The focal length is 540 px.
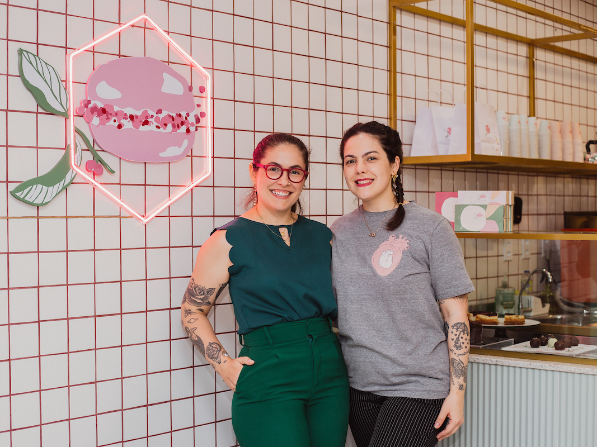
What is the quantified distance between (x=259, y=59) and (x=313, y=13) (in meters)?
0.42

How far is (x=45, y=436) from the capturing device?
1.93 metres

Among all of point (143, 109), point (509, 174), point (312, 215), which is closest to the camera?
point (143, 109)

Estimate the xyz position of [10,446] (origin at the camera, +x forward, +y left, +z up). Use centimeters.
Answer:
(187, 100, -78)

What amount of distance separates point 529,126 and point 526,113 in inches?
24.2

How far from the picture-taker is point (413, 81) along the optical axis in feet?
10.1

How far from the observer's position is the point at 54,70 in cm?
194

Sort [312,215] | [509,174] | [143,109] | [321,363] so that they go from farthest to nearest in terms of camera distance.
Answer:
[509,174] > [312,215] > [143,109] > [321,363]

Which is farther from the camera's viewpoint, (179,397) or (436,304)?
(179,397)

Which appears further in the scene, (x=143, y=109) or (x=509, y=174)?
(x=509, y=174)

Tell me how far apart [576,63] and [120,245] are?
11.9 ft

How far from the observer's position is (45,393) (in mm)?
1937

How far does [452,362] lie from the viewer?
181 centimetres

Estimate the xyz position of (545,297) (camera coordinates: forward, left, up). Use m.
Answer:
(2.74, -1.24, -0.37)

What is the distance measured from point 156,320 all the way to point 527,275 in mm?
1831

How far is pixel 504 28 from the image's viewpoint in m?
3.53

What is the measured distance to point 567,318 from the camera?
8.43 feet

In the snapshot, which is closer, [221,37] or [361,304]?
[361,304]

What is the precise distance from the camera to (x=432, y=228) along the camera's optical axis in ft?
5.97

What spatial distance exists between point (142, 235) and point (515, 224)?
2.43m

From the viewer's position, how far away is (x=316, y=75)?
2.68 metres

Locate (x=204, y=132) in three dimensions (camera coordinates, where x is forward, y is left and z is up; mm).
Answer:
(2311, 402, 391)

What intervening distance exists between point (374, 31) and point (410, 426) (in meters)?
2.04
